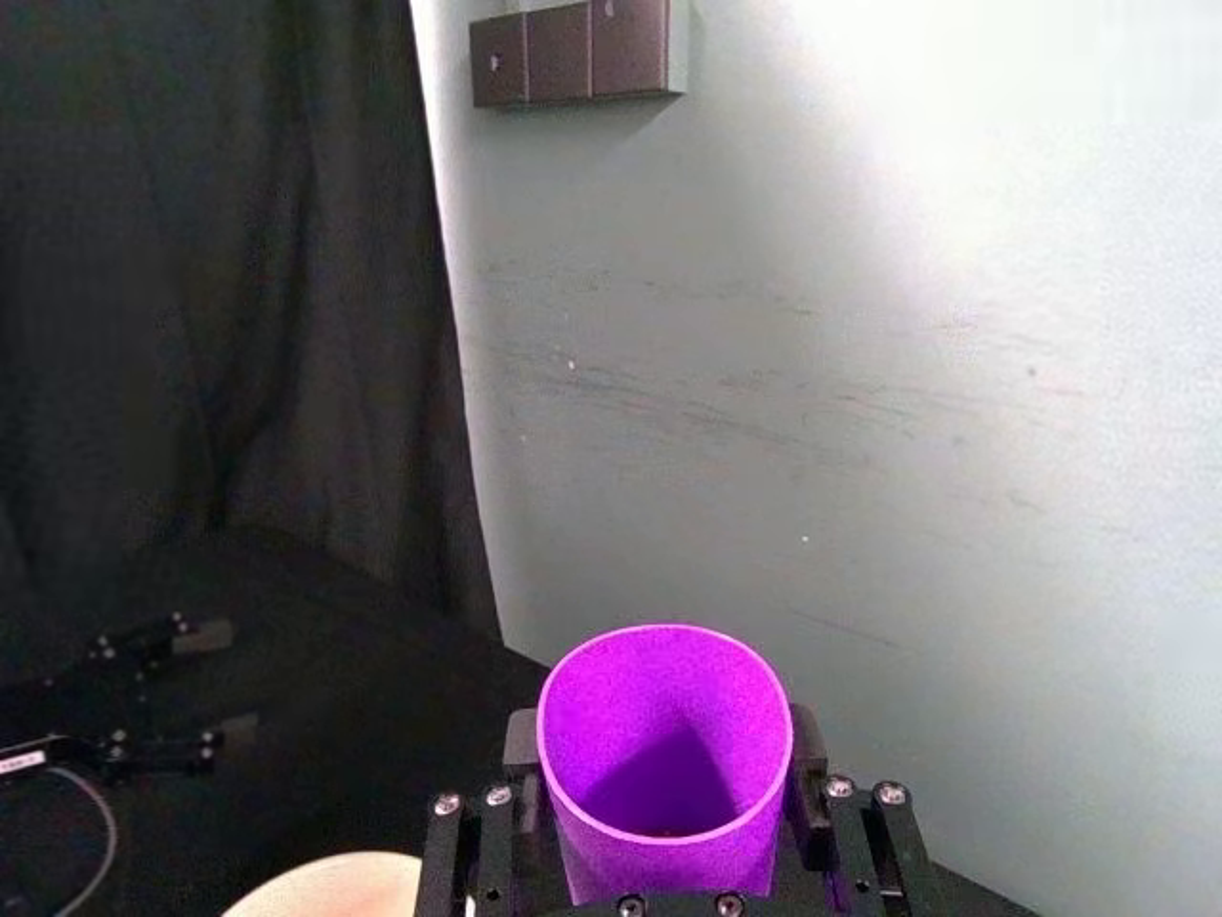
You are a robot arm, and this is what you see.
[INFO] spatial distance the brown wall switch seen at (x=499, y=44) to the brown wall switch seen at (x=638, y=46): 188 mm.
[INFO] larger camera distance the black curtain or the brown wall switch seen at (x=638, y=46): The black curtain.
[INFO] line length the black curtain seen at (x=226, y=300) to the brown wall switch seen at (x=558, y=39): 459 mm.
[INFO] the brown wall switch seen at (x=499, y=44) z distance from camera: 814 mm.
